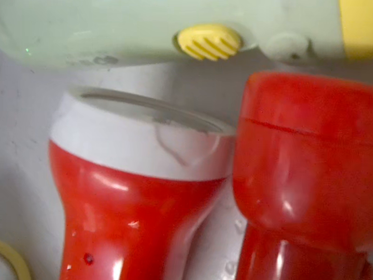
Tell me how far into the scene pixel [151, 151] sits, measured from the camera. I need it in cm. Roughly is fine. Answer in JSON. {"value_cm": 8}
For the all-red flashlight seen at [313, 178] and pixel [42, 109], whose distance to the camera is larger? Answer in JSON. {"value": "pixel [42, 109]"}
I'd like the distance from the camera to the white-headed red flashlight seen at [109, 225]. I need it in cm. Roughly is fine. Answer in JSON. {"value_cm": 8}
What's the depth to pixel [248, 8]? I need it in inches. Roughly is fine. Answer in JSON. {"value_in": 3}
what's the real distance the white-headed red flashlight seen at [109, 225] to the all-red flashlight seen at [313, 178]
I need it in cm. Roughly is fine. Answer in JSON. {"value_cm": 5}
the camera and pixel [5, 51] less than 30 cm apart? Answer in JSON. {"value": true}
